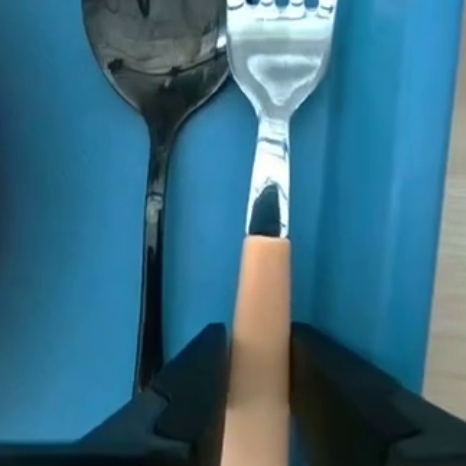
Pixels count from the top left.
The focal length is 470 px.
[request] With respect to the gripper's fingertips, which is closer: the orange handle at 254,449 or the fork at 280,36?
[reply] orange handle
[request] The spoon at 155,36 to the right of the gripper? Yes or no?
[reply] No
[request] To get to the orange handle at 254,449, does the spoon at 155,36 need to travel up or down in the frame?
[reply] down
